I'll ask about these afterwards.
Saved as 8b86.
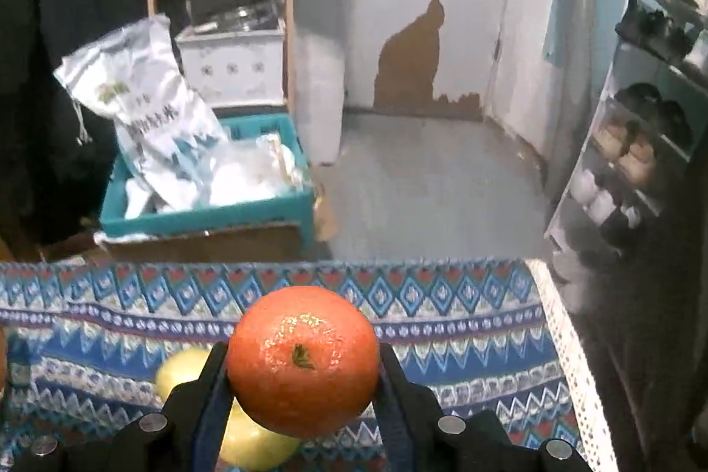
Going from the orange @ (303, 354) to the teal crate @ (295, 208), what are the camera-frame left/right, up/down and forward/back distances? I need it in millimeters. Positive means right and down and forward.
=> -10, -104, 495
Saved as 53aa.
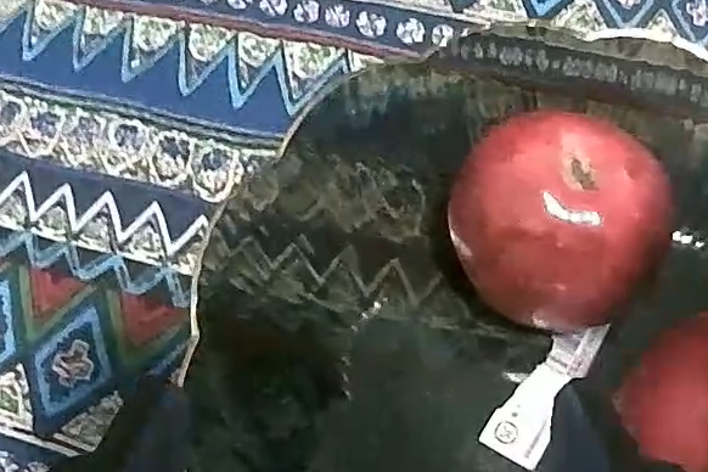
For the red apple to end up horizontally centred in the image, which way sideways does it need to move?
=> left
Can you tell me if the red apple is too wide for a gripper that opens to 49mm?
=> Yes
